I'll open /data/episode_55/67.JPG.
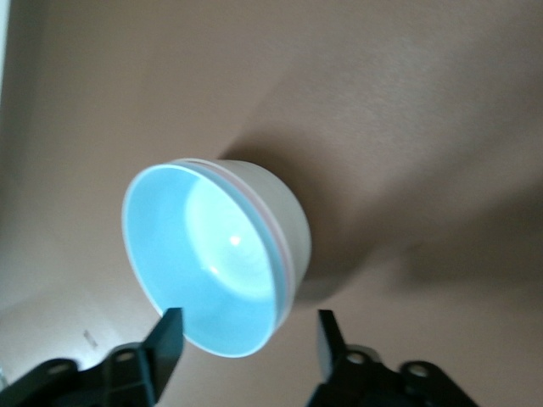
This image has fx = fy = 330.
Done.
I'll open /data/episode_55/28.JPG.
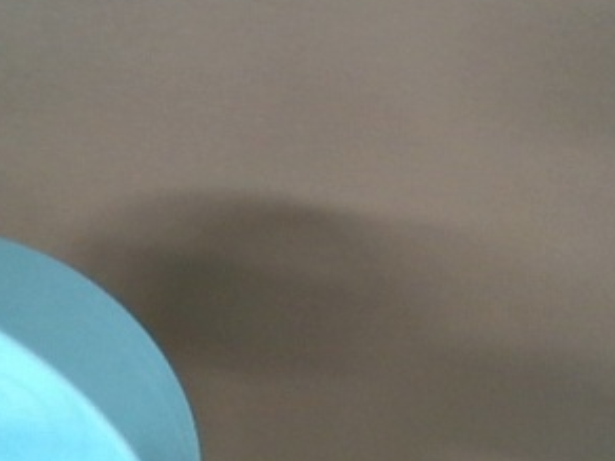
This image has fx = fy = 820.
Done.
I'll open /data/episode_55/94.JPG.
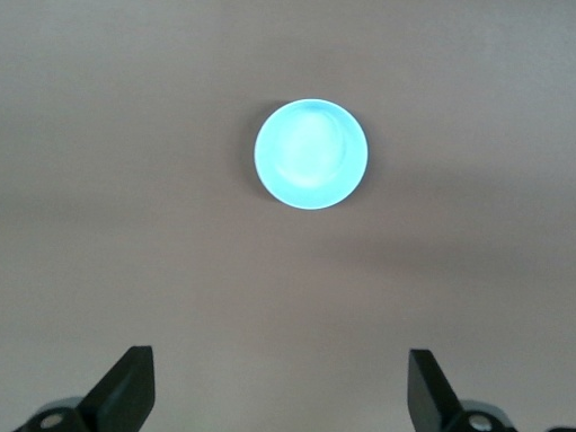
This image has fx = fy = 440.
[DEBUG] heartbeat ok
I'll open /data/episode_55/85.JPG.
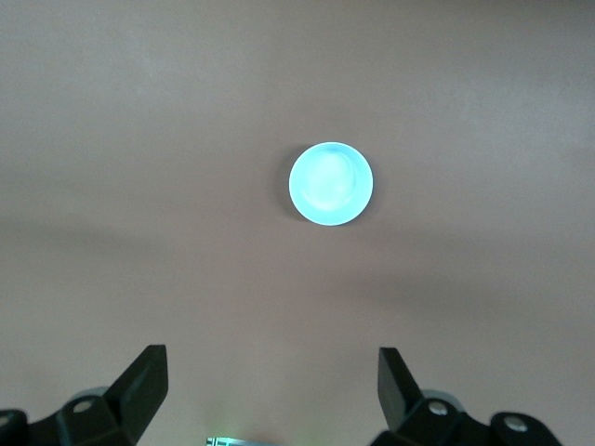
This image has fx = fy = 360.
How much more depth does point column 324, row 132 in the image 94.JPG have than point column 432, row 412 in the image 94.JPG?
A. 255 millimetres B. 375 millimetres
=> B
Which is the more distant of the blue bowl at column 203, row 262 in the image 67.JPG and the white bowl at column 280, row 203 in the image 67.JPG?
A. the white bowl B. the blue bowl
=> B
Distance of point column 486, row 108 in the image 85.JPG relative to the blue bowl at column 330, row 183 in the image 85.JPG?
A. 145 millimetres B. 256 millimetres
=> B
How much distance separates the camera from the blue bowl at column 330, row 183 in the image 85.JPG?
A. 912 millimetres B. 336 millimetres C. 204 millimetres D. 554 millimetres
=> D
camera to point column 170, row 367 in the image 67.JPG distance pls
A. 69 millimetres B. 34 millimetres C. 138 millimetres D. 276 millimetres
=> C
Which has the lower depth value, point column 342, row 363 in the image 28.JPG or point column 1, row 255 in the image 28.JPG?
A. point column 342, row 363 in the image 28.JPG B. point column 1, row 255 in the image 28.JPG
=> B
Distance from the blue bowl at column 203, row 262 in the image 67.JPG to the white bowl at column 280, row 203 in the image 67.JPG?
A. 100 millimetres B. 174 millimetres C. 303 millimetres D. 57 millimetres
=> A
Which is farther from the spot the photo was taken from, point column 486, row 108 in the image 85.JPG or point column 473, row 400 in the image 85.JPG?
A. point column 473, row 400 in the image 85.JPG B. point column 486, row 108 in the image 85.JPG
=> A
